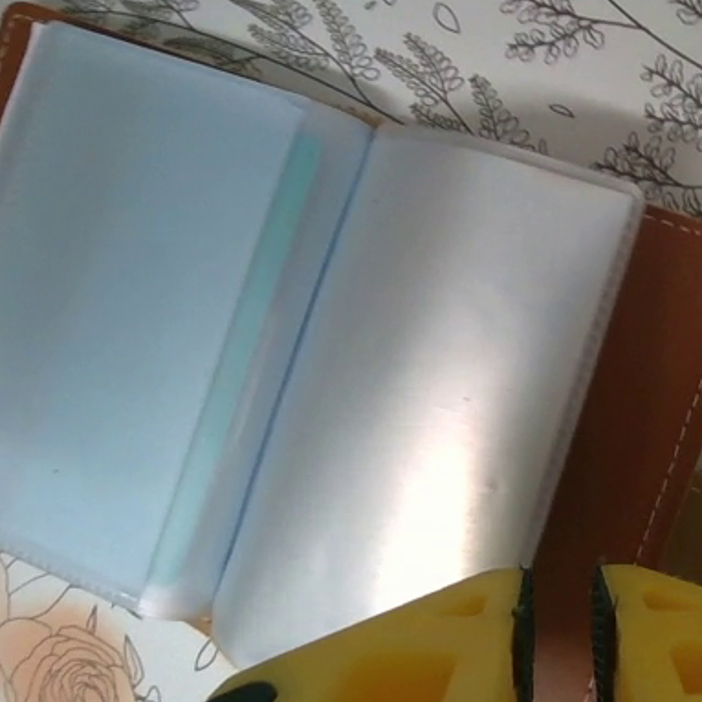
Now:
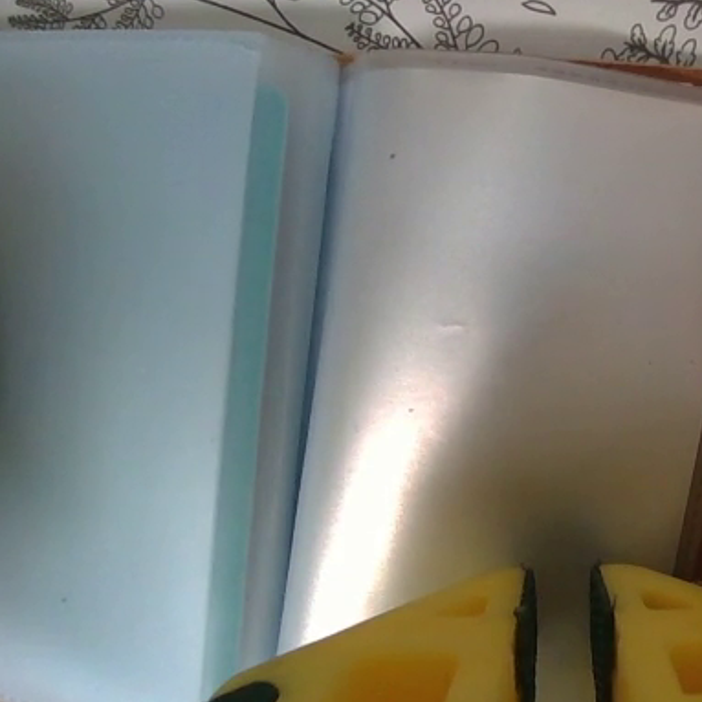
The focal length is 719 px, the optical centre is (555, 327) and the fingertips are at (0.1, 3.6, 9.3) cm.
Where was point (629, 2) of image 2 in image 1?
[628, 115]
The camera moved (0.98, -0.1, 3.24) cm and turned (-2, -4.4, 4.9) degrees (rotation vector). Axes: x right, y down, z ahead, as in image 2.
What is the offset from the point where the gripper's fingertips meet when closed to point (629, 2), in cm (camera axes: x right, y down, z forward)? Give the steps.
Match in image 1: (628, 115)
Lens distortion: small
Without the rotation = (628, 115) rotated by (2, 4.4, -4.9) degrees = (665, 77)
Disparity in y = 77 − 2 = 75 px
Pixels from centre = 77 − 327 = -250 px
Depth = (focal length × move down − pixels from centre × move ahead) / disparity = (719 × (-0.1) − (-250) × 3.24) / 75 = (-71.9 − (-810)) / 75 = 738.1 / 75 = 9.8 cm
Right of the camera = (x − centre x) × depth / focal length = (629 − 555) × 9.8 / 719 = 1.0 cm
Down from the camera = (y − centre y) × depth / focal length = (2 − 327) × 9.8 / 719 = -4.4 cm
Offset = (right, down, depth) − fingertips = (1.0, -4.4, 9.8) − (0.1, 3.6, 9.3) = (0.9, -8.0, 0.5) cm
Between the fingers? no
